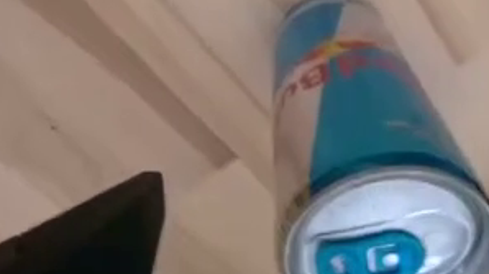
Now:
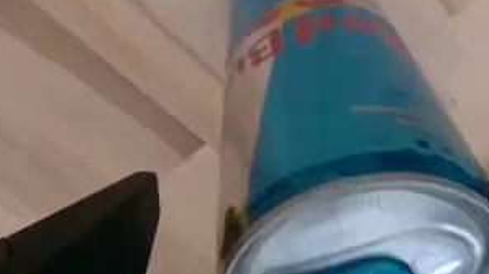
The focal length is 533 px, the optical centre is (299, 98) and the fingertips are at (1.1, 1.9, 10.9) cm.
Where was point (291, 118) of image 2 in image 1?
[339, 129]
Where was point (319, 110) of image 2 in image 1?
[361, 124]
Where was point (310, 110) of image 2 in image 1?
[354, 124]
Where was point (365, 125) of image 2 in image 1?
[393, 134]
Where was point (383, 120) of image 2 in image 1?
[406, 131]
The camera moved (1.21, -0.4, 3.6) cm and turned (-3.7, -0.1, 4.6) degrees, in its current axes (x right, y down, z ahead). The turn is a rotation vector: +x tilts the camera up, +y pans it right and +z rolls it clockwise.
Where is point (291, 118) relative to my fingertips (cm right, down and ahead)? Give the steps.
Match in image 1: (339, 129)
Lens distortion: small
Without the rotation = (339, 129) rotated by (3.7, 0.1, -4.6) degrees = (341, 91)
Parallax in x = 341 - 291 = 50 px
Pixels from centre = 341 - 299 = 42 px
Depth = (focal length · move right - pixels from centre · move ahead) / parallax = (533 · 1.21 - 42 · 3.6) / 50 = (644.93 - 151.2) / 50 = 493.73 / 50 = 9.9 cm
Right of the camera = (x - centre x) · depth / focal length = (291 - 299) · 9.9 / 533 = -0.1 cm
Down from the camera = (y - centre y) · depth / focal length = (118 - 98) · 9.9 / 533 = 0.4 cm
From the fingertips = (right, down, depth) - fingertips = (-0.1, 0.4, 9.9) - (1.1, 1.9, 10.9) = (-1.2, -1.5, -1.0) cm
If I closed now, would that point be between the fingertips? maybe
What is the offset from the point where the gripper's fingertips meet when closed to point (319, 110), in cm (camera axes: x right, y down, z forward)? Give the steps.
Match in image 1: (361, 124)
Lens distortion: small
Without the rotation = (361, 124) rotated by (3.7, 0.1, -4.6) degrees = (362, 85)
Parallax in x = 362 - 319 = 43 px
Pixels from centre = 362 - 299 = 63 px
Depth = (focal length · move right - pixels from centre · move ahead) / parallax = (533 · 1.21 - 63 · 3.6) / 43 = (644.93 - 226.8) / 43 = 418.13 / 43 = 9.7 cm
Right of the camera = (x - centre x) · depth / focal length = (319 - 299) · 9.7 / 533 = 0.4 cm
Down from the camera = (y - centre y) · depth / focal length = (110 - 98) · 9.7 / 533 = 0.2 cm
From the fingertips = (right, down, depth) - fingertips = (0.4, 0.2, 9.7) - (1.1, 1.9, 10.9) = (-0.7, -1.7, -1.2) cm
If I closed now, would that point be between the fingertips? no
